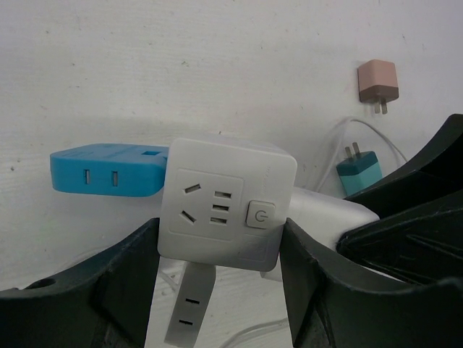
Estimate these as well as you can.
<question>Ignore everything else; how wide is the brown plug near (378, 85)? Use a full sentence.</question>
<answer>The physical width of the brown plug near (378, 85) comes out to 4.3 centimetres.</answer>
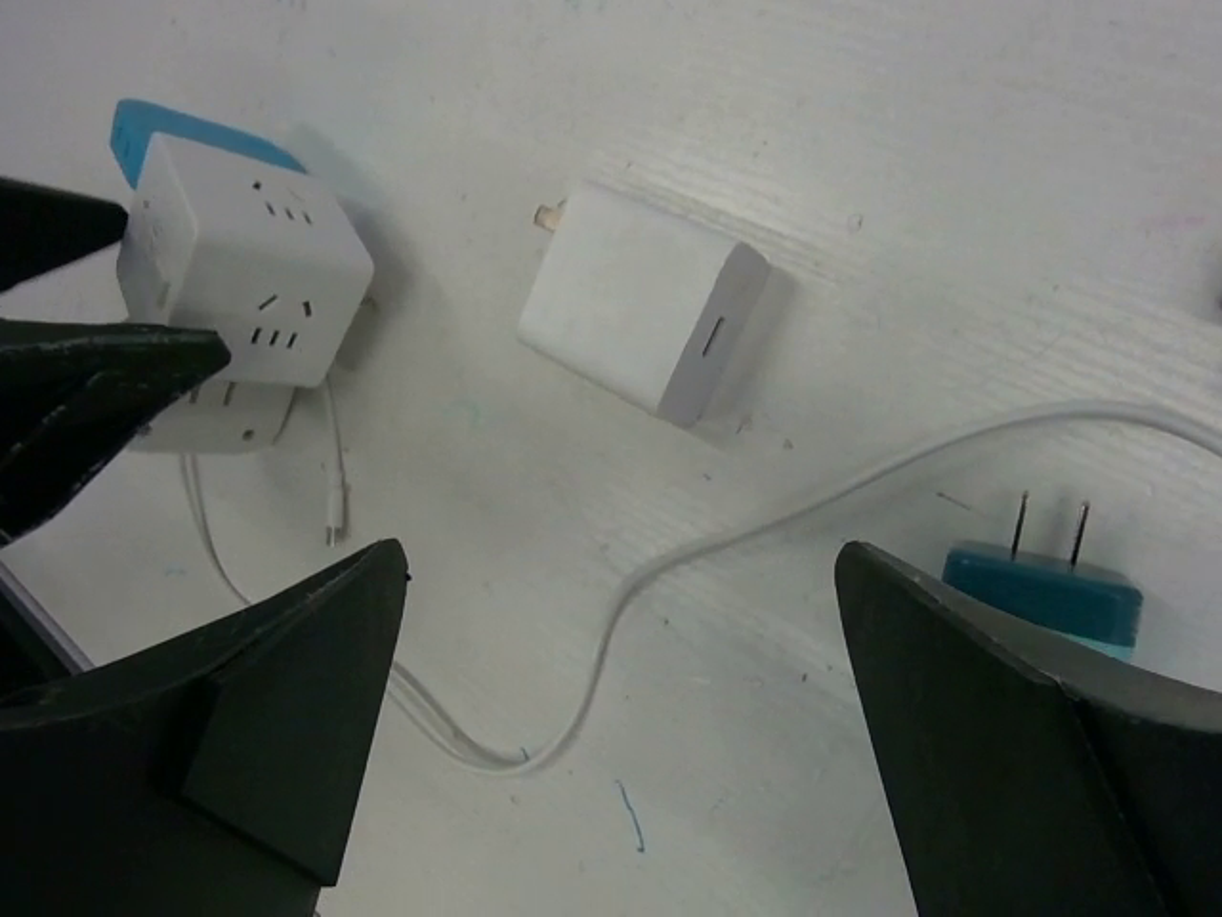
<question>Ignore everything else; how wide is the white adapter near (642, 297)? Use a full sentence.</question>
<answer>The physical width of the white adapter near (642, 297) comes out to 6.1 centimetres.</answer>
